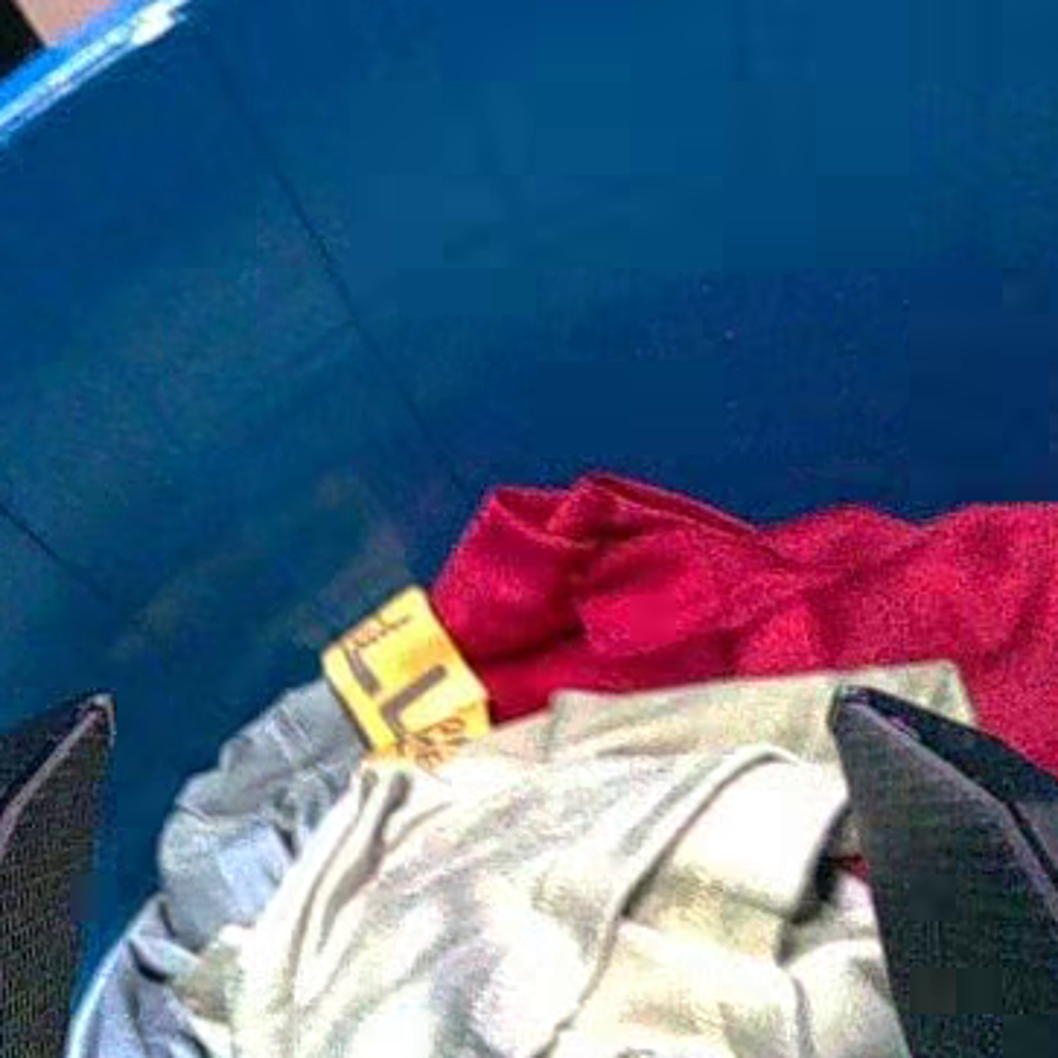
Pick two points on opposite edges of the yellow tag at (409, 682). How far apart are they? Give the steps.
Actual span ≈ 2.9 cm
Endpoints: (355, 715), (459, 652)
Apparent span = sqrt((459 - 355)^2 + (715 - 652)^2) = 122 px
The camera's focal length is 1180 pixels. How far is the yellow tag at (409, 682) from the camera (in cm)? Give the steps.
Distance = focal length * actual span / apparent span = 1180 * 2.9 / 122 = 28.0 cm
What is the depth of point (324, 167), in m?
0.228
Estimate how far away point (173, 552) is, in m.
0.266
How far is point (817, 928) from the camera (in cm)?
17.5
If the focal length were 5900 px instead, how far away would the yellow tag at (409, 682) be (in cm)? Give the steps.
Distance = focal length * actual span / apparent span = 5900 * 2.9 / 122 = 140.2 cm
